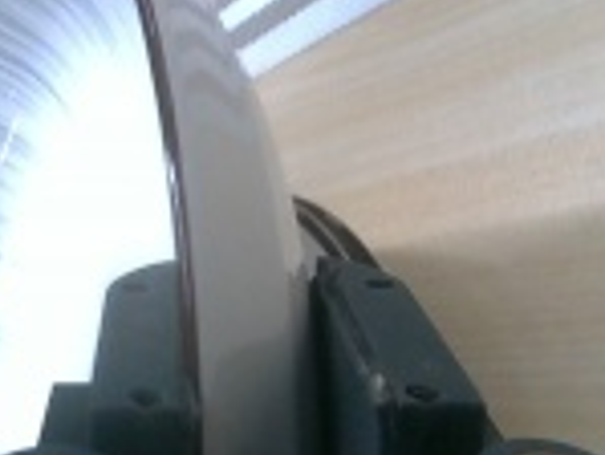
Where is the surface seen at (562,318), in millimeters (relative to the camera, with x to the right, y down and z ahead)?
(49, 18, 177)

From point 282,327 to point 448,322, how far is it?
0.384 ft

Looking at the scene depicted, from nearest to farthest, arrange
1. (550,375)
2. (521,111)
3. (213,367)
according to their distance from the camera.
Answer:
1. (213,367)
2. (550,375)
3. (521,111)

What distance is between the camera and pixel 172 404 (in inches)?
2.91

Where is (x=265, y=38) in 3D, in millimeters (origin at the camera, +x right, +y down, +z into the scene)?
(-13, -62, 298)

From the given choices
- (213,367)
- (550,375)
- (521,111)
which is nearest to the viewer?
(213,367)

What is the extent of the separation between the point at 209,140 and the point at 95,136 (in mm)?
113

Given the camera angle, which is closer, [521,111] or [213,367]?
[213,367]

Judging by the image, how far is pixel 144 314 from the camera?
0.09 meters

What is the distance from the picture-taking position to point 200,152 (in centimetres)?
8.9

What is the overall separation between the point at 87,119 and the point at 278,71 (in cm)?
10.4

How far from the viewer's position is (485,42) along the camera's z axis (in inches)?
8.37

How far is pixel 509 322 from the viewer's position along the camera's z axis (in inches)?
7.40

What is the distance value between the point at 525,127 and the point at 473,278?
0.03m

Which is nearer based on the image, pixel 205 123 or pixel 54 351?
pixel 205 123

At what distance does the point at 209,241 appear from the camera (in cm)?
8.5

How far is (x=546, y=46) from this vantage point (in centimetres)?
19.8

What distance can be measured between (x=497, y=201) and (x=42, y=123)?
0.340 feet

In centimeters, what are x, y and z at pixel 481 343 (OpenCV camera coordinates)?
(3.7, 2.5, 19.2)

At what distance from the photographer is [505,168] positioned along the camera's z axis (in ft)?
0.65

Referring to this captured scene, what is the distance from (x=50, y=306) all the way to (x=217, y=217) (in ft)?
0.46

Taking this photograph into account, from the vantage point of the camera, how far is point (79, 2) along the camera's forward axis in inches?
7.09
